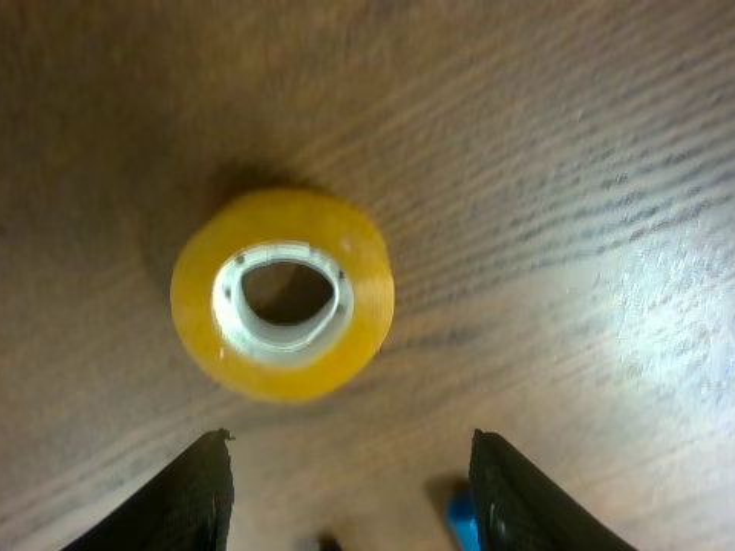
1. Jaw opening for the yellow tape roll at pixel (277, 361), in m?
Maybe 0.055 meters.
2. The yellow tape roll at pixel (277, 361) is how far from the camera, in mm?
Close to 132 millimeters.
